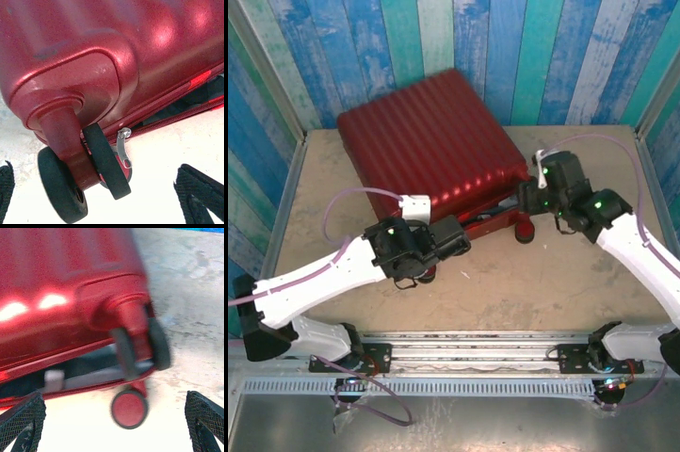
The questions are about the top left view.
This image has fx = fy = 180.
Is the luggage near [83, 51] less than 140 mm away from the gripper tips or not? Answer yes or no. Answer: Yes.
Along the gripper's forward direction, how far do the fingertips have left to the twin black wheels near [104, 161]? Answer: 2.2 cm.
